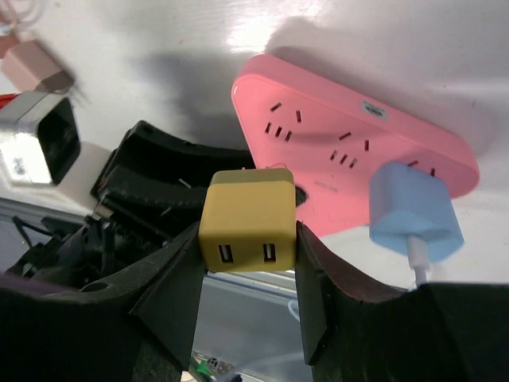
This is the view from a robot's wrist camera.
Estimate the offset from the camera to the blue charger in centimeters, expressed along x right, y down, z forward.
Answer:
(7.6, 1.1, 15.4)
pos of the yellow plug relative to cam, x right, y down, z forward, in centimeters
Answer:
(-0.5, 1.0, 13.0)
